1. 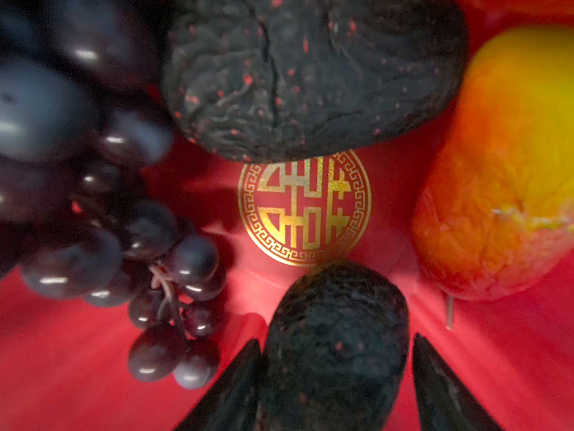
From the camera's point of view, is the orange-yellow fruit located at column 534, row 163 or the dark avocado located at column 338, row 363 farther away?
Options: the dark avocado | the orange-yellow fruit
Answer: the dark avocado
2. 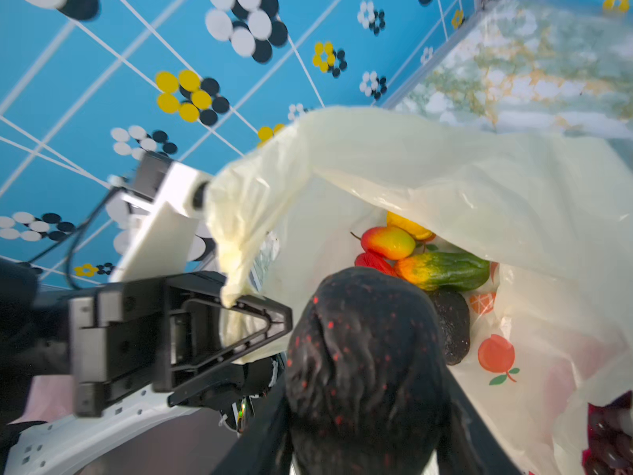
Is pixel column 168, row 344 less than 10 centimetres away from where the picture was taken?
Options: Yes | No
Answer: No
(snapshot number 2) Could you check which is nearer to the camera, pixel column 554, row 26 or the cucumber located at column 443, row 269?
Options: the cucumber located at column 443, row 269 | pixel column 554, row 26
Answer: the cucumber located at column 443, row 269
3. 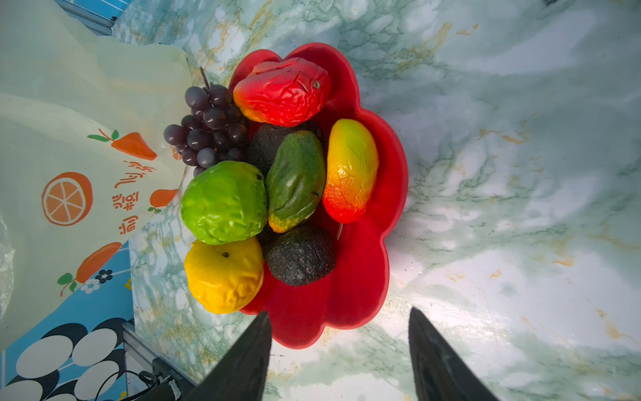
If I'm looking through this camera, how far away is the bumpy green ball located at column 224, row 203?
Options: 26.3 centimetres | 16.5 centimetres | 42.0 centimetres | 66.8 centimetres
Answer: 16.5 centimetres
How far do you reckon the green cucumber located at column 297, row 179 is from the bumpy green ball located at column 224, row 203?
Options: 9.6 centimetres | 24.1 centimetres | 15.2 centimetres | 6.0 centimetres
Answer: 6.0 centimetres
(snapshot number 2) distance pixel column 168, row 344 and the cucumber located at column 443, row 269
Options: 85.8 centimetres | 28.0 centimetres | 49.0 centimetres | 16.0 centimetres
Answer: 28.0 centimetres
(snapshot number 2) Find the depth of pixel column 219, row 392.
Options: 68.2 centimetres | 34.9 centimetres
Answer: 34.9 centimetres
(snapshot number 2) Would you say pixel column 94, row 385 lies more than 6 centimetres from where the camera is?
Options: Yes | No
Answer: Yes
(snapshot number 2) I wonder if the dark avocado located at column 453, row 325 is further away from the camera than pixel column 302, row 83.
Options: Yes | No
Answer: No
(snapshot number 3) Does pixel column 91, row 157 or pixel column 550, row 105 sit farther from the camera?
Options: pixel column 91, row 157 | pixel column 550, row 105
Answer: pixel column 91, row 157
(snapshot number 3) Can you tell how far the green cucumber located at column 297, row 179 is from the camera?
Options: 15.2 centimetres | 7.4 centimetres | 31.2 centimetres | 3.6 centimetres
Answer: 15.2 centimetres
